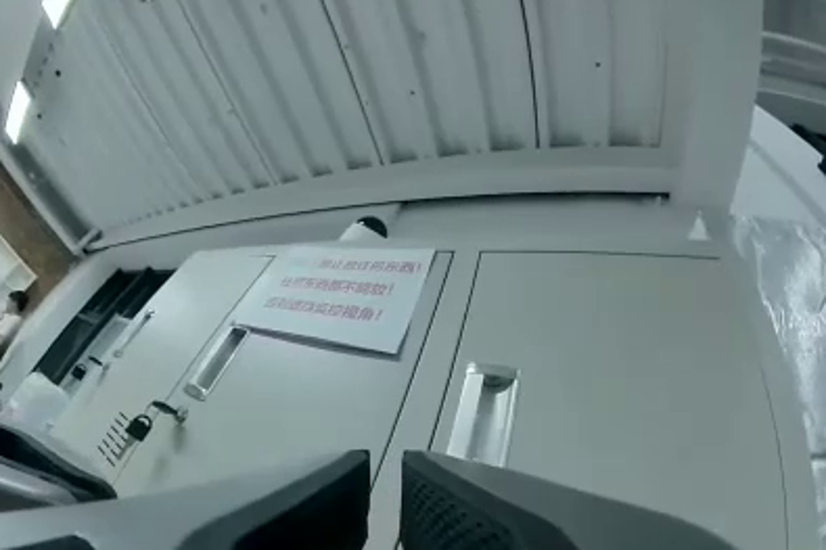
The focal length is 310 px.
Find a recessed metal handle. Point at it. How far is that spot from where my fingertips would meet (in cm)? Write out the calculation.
Where the fingertips would meet: pixel (367, 451), depth ≈ 10.7 cm
Recessed metal handle: pixel (482, 429), depth ≈ 21.6 cm
Ahead = object depth − fingertip depth = 21.6 − 10.7 = 10.9 cm
Right of the fingertips ≈ 7.6 cm
Down from the fingertips ≈ 3.9 cm
Total distance = √(ahead² + right² + down²) = √(10.9² + 7.6² + 3.9²) = 13.8 cm
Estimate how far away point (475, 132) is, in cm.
122.7
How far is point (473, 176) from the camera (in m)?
1.188
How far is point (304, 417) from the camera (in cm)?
26.2
